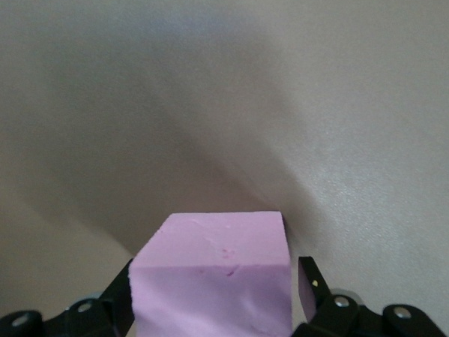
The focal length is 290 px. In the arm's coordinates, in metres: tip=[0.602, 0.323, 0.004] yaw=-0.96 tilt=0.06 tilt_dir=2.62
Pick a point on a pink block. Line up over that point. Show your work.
Pink block: pixel (211, 276)
Where the gripper would land: (223, 258)
Gap right in the image: about 0.002 m
Gap up in the image: about 0.025 m (measured parallel to the ground, though from here the point appears below the landing spot)
Image right, in the arm's axes = (cos(yaw), sin(yaw)) = (cos(-0.96), sin(-0.96)) = (0.574, -0.819)
Image up, in the arm's axes = (-sin(yaw), cos(yaw)) = (0.819, 0.574)
Move = gap right * image right + gap up * image up = 0.002 * (0.574, -0.819) + 0.025 * (0.819, 0.574) = (0.022, 0.013) m
Goal = tip + move = (0.602, 0.323) + (0.022, 0.013) = (0.624, 0.336) m
Distance to move = sqrt(0.022^2 + 0.013^2) = 0.026 m
Lined up before the move (within 0.02 m)? 0.026 >= 0.02, so no
